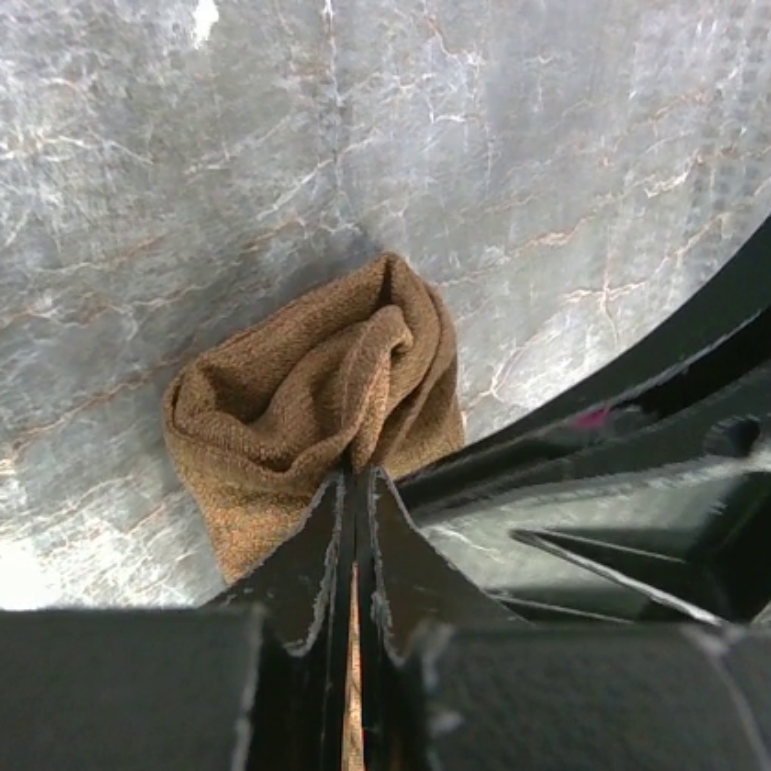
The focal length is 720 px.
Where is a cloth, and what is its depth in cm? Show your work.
Location: (347, 373)
Endpoints: (187, 485), (451, 330)
Span in the image = √((451 - 187)² + (485 - 330)²) = 306 px
True span ≈ 6.5 cm
Distance = focal length × true span / span in the image = 720 × 6.5 / 306 = 15.3 cm
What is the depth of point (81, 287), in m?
0.128
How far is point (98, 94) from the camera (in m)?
0.116
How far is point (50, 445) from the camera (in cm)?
13.5
